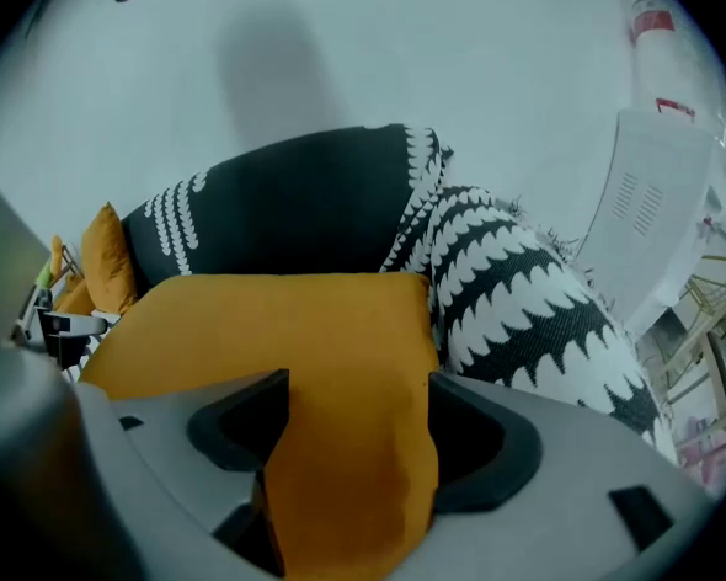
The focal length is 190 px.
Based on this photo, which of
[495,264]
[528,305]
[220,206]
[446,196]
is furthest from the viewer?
[220,206]

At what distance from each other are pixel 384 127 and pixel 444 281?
0.869 feet

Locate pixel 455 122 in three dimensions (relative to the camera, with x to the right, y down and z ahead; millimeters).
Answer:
(170, -303, 246)

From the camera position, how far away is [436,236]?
0.235m

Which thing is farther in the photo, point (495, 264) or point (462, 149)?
point (462, 149)

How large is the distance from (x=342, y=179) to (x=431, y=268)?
201 millimetres

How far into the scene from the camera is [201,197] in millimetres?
301

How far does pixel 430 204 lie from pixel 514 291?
203 millimetres

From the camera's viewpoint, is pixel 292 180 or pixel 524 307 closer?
pixel 524 307

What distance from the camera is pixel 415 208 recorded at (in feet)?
0.899

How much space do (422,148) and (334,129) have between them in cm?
15.7

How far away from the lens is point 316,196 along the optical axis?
0.939 ft

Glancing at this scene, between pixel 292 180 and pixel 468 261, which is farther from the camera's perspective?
pixel 292 180

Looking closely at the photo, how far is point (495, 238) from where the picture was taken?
0.501ft

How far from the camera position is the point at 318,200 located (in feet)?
0.947

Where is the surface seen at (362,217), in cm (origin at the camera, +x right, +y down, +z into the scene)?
(-0.1, -12.1, 29.3)

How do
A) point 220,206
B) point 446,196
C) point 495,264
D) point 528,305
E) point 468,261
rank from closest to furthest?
point 528,305 → point 495,264 → point 468,261 → point 446,196 → point 220,206

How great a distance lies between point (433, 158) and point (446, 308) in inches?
9.35

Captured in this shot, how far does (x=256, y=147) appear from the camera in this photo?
293 mm

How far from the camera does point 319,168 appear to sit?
0.882 ft

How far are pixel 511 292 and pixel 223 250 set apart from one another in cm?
47.7

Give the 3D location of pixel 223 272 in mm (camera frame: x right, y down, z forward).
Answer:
(-315, -39, 360)

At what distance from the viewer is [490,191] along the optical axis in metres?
0.319
